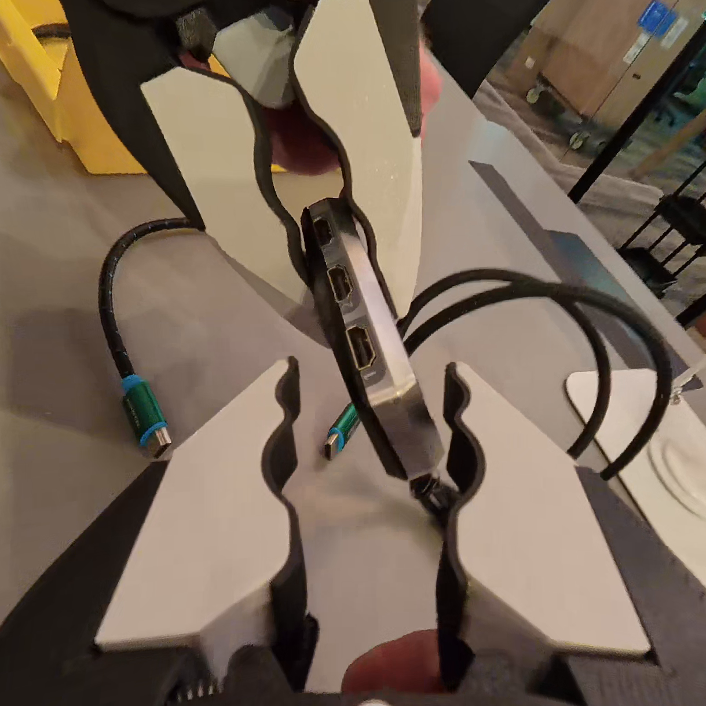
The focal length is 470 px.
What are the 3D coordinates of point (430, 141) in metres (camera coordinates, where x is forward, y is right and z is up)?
(0.644, 0.104, 0.265)

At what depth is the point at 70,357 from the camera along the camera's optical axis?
0.25m

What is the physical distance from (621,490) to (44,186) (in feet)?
1.49

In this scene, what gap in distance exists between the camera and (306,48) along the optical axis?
0.14m

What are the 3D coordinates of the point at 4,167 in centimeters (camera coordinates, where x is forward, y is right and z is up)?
(31.9, -21.5, 11.1)

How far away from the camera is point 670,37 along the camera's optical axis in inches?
125.56

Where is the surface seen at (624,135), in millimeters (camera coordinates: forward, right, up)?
(1682, 944, 728)

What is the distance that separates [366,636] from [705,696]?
0.603ft

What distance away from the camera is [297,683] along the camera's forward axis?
0.18 metres

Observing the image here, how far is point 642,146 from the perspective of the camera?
4344mm

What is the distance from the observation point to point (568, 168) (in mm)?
3237

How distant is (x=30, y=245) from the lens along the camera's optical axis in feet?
0.94

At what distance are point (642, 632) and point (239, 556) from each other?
59 mm

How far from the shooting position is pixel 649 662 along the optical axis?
5.4 centimetres

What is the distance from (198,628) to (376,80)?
5.76 inches

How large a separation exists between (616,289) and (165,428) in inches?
21.90

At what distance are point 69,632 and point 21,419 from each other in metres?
0.19

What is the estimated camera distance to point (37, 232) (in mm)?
294
